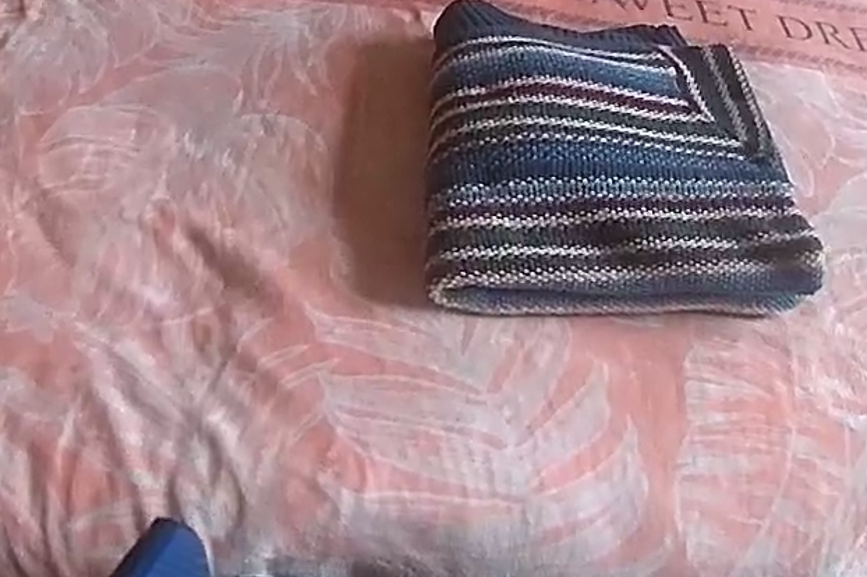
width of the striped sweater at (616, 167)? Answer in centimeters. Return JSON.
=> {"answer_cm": 25.1}
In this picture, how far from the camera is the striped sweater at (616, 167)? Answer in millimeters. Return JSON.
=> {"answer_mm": 555}
